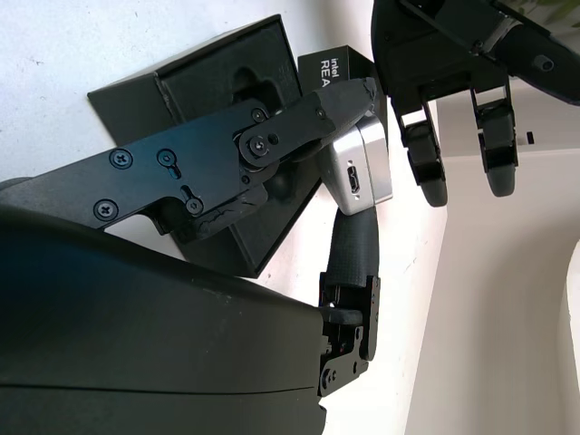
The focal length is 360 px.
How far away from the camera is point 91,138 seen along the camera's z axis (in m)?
0.13

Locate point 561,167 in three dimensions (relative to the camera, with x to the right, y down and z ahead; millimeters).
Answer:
(714, -139, 955)

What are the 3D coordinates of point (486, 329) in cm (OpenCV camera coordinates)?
(41.5, 24.5, 77.9)

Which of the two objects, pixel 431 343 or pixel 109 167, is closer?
pixel 109 167

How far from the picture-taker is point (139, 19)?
0.15m

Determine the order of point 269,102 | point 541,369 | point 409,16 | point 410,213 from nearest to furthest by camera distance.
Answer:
point 269,102 < point 409,16 < point 410,213 < point 541,369

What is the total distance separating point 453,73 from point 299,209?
0.15 m

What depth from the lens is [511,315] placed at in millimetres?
790

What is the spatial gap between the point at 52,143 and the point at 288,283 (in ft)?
0.55

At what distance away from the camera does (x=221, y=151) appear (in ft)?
0.28

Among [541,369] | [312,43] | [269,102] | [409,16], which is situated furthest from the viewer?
[541,369]

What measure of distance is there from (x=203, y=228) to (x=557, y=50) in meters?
0.23

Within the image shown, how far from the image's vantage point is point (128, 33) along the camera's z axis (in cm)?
14.6

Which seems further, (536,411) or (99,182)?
(536,411)

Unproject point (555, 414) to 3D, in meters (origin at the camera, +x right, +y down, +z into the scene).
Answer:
(0.487, 0.371, 0.669)

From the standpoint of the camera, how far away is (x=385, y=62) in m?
0.25

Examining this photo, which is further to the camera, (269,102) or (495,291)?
(495,291)

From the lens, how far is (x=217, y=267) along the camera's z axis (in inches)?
6.47

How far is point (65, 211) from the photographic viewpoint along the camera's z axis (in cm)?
6.4

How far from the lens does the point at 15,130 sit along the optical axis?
112 mm

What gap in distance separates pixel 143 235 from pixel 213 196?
82 mm

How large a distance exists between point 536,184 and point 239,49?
1.04 metres

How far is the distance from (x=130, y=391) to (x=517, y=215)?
3.433 ft
